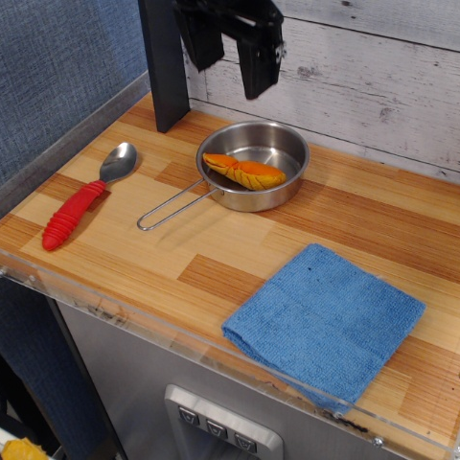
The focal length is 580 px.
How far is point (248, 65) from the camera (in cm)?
38.0
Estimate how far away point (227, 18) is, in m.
0.392
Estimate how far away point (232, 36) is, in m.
0.390
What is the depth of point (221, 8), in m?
0.367
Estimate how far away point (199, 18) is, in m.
0.405
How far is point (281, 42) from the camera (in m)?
0.369
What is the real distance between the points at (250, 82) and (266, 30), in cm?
3.9
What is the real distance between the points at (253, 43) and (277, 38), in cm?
1.5
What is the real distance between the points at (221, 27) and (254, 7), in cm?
3.6
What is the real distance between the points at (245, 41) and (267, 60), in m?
0.022
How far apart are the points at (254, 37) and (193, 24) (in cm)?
6.3
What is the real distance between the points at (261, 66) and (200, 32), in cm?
7.1
